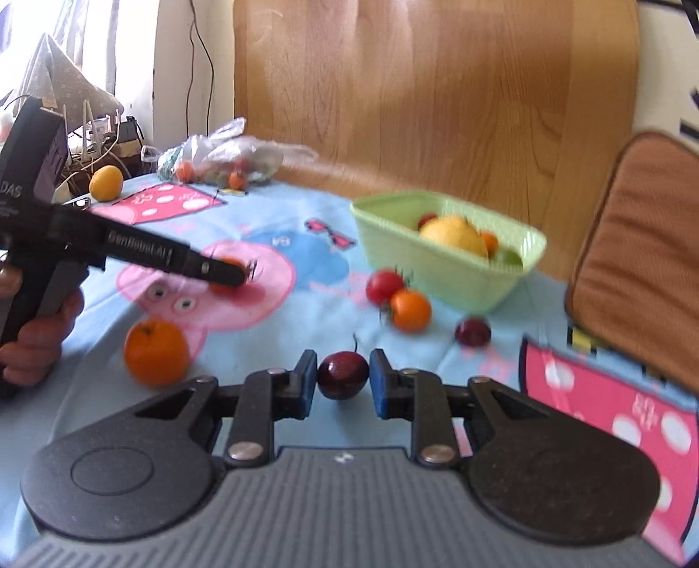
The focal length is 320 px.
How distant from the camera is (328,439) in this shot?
5.85 inches

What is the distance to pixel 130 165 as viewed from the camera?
25.53 inches

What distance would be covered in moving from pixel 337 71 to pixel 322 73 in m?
0.034

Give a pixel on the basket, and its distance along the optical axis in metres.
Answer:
(418,258), 0.253 metres

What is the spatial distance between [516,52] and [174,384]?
0.473m

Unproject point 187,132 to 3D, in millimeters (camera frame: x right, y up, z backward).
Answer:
(-411, 395, -737)

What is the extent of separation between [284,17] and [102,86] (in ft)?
2.665

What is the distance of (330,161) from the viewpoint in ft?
1.822

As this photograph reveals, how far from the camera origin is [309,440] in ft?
0.481

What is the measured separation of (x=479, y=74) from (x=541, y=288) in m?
0.277

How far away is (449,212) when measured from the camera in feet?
1.262

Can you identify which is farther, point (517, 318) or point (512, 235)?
point (512, 235)

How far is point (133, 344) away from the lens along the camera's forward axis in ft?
0.497

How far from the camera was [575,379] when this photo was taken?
18.6 cm

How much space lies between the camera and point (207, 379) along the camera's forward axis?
86 millimetres

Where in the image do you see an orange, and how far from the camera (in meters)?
(154, 351), 0.152 meters

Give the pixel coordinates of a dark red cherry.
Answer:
[343,380]

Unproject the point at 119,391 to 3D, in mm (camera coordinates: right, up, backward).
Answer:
(-132, -66, -153)

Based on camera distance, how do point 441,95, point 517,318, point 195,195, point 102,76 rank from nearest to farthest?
point 517,318
point 441,95
point 195,195
point 102,76

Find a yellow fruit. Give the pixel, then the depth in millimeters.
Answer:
(105, 183), 422 millimeters
